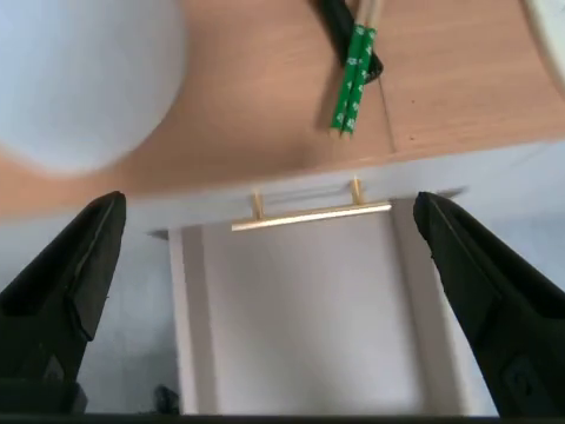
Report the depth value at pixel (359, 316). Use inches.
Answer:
Seen from the camera, pixel (359, 316) lies at a depth of 24.3 in.
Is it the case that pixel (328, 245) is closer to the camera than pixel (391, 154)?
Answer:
No.
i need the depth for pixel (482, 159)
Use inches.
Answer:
Pixel (482, 159) lies at roughly 10.6 in from the camera.
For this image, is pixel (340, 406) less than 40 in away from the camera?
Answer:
Yes.
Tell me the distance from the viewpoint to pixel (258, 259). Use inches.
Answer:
The z-distance from the camera to pixel (258, 259) is 24.5 in.
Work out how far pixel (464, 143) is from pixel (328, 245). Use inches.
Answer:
The straight-line distance between pixel (464, 143) and pixel (328, 245) is 15.3 in.
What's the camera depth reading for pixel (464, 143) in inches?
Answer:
The distance between the lens and pixel (464, 143) is 9.9 in.
